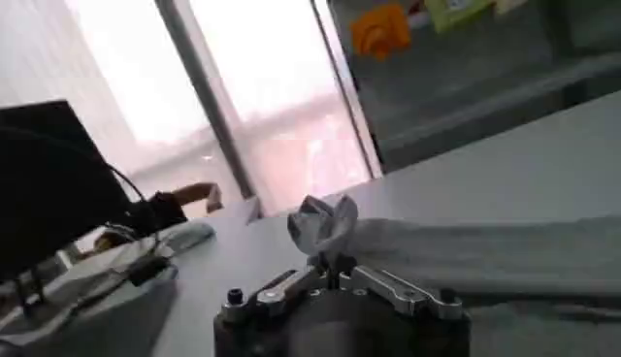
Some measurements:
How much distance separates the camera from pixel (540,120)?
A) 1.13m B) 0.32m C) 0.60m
C
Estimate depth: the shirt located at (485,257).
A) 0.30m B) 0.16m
A
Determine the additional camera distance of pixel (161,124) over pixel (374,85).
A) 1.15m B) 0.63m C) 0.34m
C
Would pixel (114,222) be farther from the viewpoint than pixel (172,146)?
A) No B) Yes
A
